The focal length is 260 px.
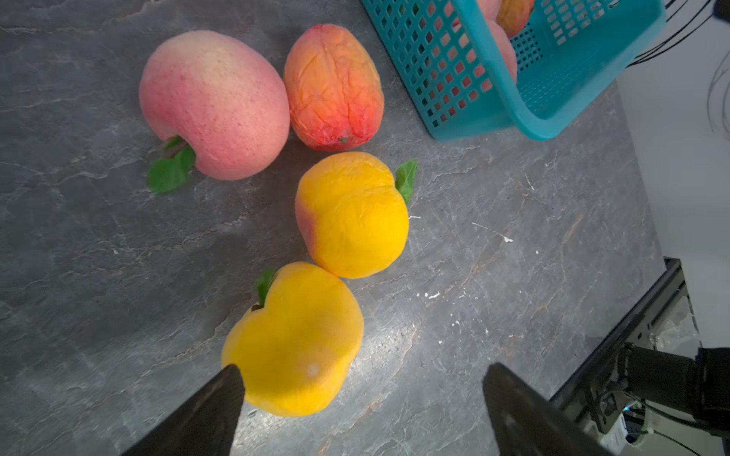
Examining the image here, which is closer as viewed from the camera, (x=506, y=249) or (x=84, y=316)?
(x=84, y=316)

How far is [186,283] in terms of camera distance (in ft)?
0.542

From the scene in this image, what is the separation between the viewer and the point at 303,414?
0.129 metres

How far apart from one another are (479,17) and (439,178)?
0.135 m

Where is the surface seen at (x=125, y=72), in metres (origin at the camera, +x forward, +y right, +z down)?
(0.162, -0.151, -0.094)

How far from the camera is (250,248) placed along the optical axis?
0.600 feet

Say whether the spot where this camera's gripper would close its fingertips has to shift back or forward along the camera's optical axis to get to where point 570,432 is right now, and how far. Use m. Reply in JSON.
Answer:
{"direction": "back", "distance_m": 0.033}

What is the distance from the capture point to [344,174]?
15.0cm

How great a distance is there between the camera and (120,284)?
15.1 centimetres

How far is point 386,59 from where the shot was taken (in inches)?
9.90

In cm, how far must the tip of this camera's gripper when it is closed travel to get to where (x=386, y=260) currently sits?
7.4

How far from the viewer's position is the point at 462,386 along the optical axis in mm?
251

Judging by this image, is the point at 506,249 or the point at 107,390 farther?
the point at 506,249

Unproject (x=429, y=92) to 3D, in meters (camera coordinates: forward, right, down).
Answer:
(0.228, 0.059, -0.116)

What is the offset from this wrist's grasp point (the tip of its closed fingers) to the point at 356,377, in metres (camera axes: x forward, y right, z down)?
(0.112, -0.005, 0.061)

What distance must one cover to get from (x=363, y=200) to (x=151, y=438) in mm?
117

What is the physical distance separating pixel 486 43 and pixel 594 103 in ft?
1.414

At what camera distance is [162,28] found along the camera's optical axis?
0.173 m

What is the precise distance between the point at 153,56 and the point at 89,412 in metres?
0.180

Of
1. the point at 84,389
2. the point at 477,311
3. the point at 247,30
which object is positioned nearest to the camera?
the point at 84,389

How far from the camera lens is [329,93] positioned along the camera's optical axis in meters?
0.156

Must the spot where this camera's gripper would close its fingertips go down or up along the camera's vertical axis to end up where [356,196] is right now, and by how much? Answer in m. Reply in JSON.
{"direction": "up", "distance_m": 0.069}

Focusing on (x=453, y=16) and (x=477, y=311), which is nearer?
(x=453, y=16)

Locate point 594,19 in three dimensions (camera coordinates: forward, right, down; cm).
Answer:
(33.2, 30.3, -25.9)

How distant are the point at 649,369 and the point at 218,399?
0.508m

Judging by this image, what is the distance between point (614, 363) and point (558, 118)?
1.202ft

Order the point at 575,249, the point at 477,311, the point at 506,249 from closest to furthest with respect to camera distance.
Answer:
the point at 477,311, the point at 506,249, the point at 575,249
